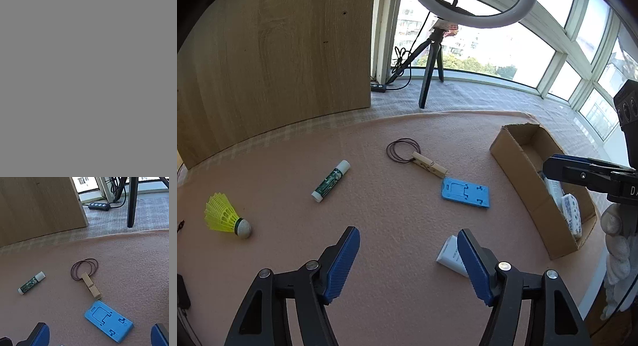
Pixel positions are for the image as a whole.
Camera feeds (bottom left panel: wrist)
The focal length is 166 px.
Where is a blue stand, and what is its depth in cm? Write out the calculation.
Location: (108, 324)
Endpoints: (101, 330), (115, 311)
Apparent size = √((115 − 101)² + (330 − 311)²) = 24 px
Actual size ≈ 3.7 cm
Depth = focal length × actual size ÷ apparent size = 166 × 3.7 ÷ 24 = 25.6 cm
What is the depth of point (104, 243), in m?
0.35
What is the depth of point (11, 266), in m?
0.43
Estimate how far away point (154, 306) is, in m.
0.24
